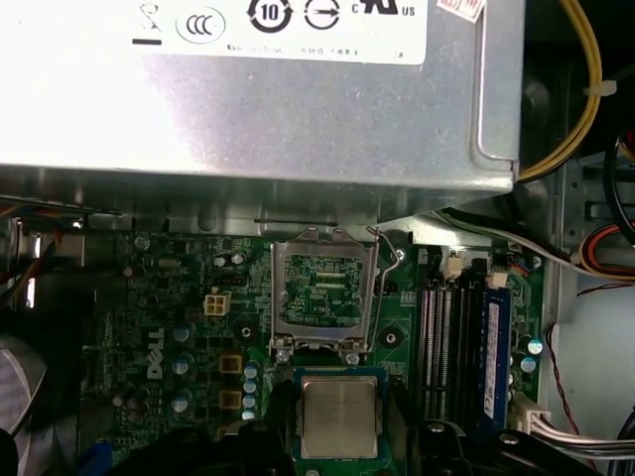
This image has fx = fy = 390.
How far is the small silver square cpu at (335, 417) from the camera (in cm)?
15.4
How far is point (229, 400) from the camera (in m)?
0.20
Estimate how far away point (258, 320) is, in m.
0.21
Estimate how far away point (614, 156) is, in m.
0.15
